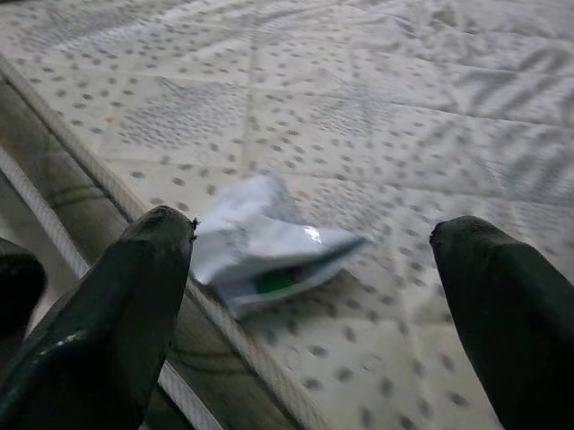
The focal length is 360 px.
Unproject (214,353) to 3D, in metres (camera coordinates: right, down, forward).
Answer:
(-0.037, 0.072, 0.189)

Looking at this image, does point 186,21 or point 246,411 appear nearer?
point 246,411

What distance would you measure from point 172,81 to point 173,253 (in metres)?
0.272

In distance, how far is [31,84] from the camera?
0.962ft

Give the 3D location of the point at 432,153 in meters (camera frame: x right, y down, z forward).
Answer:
(0.120, -0.049, 0.299)

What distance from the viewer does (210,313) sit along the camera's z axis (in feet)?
0.625

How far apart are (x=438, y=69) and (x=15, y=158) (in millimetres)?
407

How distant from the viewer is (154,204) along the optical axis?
23.3 centimetres

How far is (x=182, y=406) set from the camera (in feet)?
0.701

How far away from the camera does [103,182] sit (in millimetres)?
242

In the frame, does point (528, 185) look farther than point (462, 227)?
Yes

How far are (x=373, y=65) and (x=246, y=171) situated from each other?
20.6 cm

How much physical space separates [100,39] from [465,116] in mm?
349

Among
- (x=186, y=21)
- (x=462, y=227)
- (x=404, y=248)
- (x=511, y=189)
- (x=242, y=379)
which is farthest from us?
(x=186, y=21)

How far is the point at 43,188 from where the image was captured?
27.4 cm

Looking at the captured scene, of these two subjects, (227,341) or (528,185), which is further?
(528,185)

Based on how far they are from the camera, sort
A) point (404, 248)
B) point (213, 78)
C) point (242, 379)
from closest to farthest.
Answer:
point (242, 379)
point (404, 248)
point (213, 78)

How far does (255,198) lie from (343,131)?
0.118 metres

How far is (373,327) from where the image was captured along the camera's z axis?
20.0cm

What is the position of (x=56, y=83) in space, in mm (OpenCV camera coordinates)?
(-186, -105, 297)

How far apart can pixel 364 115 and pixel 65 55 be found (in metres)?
0.267

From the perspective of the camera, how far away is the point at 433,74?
1.245 feet

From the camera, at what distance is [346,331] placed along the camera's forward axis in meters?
0.196
